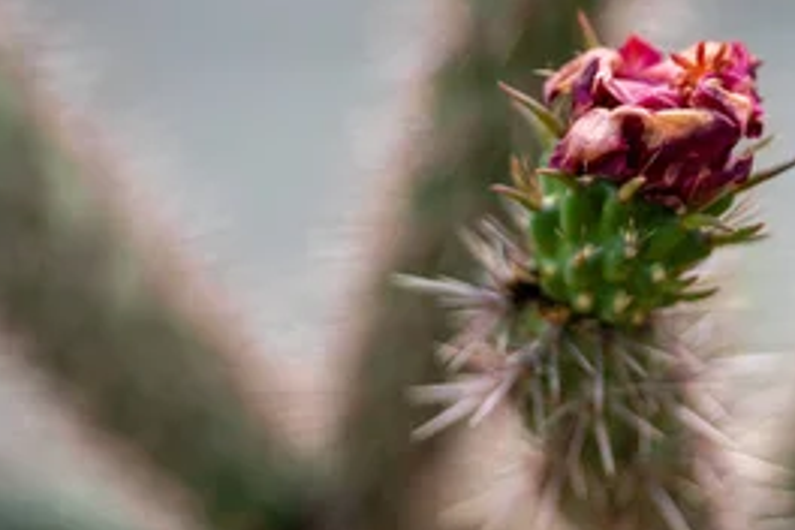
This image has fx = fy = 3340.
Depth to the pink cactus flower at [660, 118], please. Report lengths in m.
0.350 meters
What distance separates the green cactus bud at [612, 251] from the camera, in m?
0.365 meters
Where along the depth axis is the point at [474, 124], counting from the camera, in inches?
19.1 inches
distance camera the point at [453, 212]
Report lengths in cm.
48.7 centimeters
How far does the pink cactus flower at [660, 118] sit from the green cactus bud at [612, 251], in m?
0.022 meters
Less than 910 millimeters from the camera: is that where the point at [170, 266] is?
Yes
